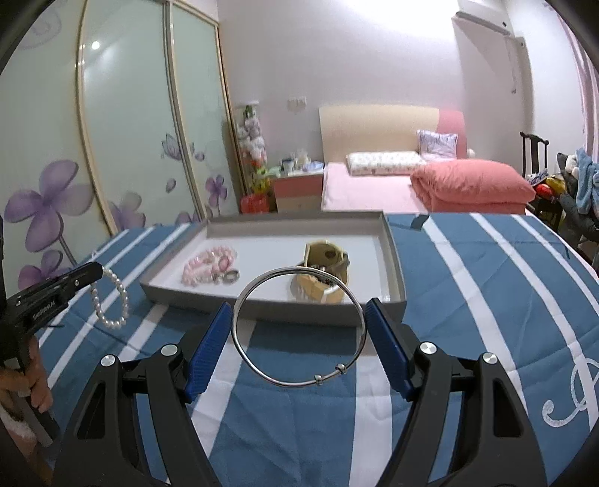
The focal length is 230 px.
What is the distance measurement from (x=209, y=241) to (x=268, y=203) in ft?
5.695

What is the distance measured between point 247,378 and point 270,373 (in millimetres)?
22

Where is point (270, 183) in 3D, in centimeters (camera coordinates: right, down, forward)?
(-25.8, -54.3, 204.0)

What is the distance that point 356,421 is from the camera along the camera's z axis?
128 mm

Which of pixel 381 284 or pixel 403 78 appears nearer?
pixel 381 284

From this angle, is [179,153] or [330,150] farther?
[330,150]

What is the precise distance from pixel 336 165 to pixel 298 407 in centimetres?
207.0

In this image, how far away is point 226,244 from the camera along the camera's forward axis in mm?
389

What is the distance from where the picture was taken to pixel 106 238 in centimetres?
78.6

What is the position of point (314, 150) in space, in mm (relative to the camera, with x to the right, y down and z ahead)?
(146, -896, 2098)

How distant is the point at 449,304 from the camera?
8.18 inches

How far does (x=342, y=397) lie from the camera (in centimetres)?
14.8

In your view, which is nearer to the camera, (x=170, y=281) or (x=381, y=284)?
(x=381, y=284)

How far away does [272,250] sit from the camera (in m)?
0.355

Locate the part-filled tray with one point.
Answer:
[395, 262]

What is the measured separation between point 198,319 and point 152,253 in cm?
25.3

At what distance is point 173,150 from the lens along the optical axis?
1.305m

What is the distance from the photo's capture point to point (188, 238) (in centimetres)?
37.1
